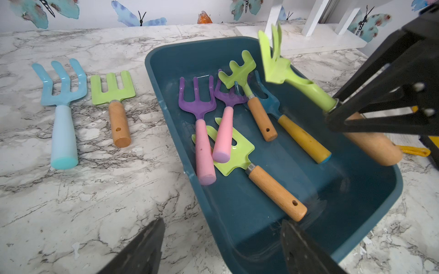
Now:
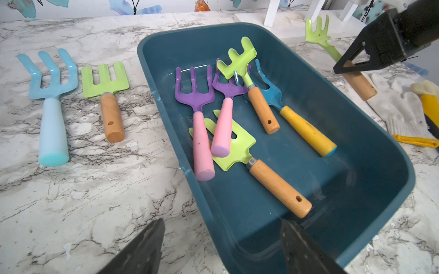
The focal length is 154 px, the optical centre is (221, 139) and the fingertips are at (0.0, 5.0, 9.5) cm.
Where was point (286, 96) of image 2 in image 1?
[284, 106]
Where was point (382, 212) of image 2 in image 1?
[370, 217]
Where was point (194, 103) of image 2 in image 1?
[197, 111]
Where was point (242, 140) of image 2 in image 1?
[241, 146]
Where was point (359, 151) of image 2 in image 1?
[352, 159]
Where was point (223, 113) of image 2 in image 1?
[224, 121]
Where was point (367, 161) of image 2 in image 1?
[359, 168]
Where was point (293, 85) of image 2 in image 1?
[290, 95]
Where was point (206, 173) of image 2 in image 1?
[207, 177]
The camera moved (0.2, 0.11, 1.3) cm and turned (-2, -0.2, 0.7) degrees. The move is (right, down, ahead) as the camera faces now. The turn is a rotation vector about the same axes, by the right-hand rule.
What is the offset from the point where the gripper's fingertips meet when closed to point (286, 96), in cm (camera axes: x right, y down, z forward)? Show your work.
In image 1: (284, 106)
Lens distortion: small
Without the rotation = (284, 106) rotated by (2, 0.2, -0.7) degrees = (285, 99)
Disparity in y = 99 − 96 = 3 px, too small to triangulate
Estimated depth ≈ 28.9 cm
Right of the camera ≈ 12.2 cm
Down from the camera ≈ -7.5 cm
From the fingertips = (right, down, depth) − fingertips = (12.2, -7.5, 28.9) − (0.0, 5.0, 9.5) = (12.2, -12.5, 19.4) cm
If I closed now, would that point be between the fingertips? no
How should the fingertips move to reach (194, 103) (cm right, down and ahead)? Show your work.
In image 1: (197, 111)
Lens distortion: small
Without the rotation = (197, 111) rotated by (2, 0.2, -0.7) degrees = (197, 106)
Disparity in x = 197 − 194 = 3 px, too small to triangulate
Estimated depth ≈ 25.9 cm
Right of the camera ≈ -4.5 cm
Down from the camera ≈ -5.6 cm
From the fingertips = (right, down, depth) − fingertips = (-4.5, -5.6, 25.9) − (0.0, 5.0, 9.5) = (-4.5, -10.6, 16.4) cm
If I closed now, would that point be between the fingertips? no
